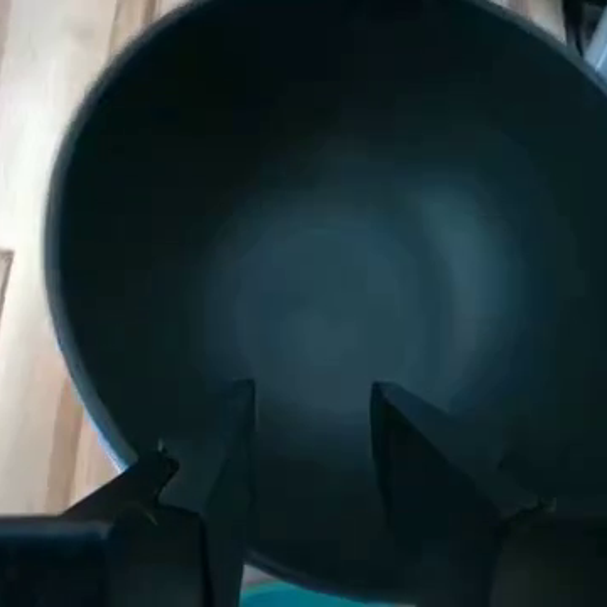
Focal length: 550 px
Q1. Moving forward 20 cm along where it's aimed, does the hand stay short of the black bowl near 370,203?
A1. No.

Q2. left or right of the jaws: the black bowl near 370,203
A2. Right.

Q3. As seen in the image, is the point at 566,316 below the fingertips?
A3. No.

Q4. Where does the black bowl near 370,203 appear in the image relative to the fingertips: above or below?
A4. Above.

